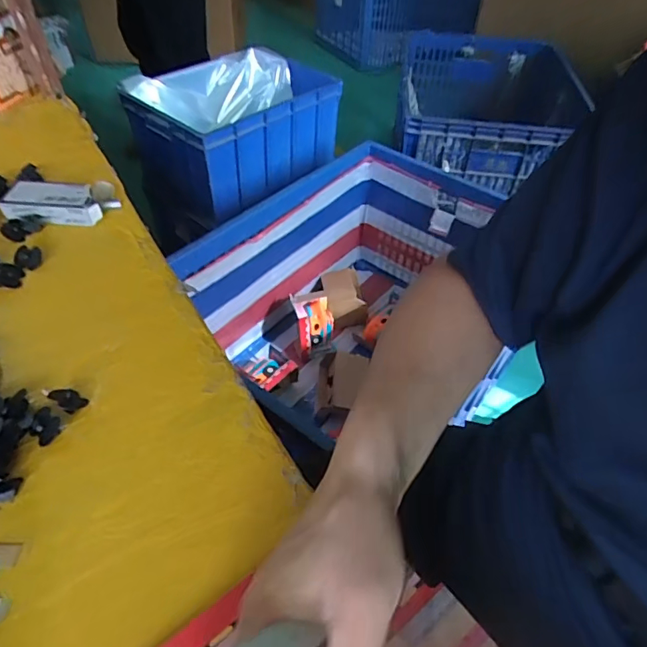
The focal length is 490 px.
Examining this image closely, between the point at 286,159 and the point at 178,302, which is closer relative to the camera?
the point at 178,302

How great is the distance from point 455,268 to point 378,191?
43.17 inches

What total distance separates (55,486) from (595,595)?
0.390 metres

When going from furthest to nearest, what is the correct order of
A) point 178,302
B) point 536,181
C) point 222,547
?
1. point 178,302
2. point 222,547
3. point 536,181

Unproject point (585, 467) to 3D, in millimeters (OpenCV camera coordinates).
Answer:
(151, 83, 282)

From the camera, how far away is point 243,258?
115.0 centimetres

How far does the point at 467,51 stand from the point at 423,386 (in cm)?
210.8

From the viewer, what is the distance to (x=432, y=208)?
52.59 inches

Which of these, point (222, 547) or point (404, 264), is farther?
point (404, 264)

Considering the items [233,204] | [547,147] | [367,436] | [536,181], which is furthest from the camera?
[547,147]

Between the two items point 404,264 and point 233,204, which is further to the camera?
point 404,264

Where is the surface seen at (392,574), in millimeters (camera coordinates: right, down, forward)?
(32, 116, 228)

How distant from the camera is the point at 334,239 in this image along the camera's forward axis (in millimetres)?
1440

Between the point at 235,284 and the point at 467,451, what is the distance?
2.813ft

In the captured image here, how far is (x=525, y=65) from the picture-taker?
199.2 cm

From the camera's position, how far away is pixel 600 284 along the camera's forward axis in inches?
10.51

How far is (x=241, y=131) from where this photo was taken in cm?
122.2

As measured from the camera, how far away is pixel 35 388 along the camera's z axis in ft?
1.507

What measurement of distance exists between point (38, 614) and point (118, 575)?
0.172 feet

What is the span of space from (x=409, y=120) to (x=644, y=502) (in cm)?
148.1

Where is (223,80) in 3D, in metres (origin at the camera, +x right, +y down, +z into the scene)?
(-0.301, -0.735, 1.485)

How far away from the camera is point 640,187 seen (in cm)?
24.0

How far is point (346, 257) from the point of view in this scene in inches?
61.10
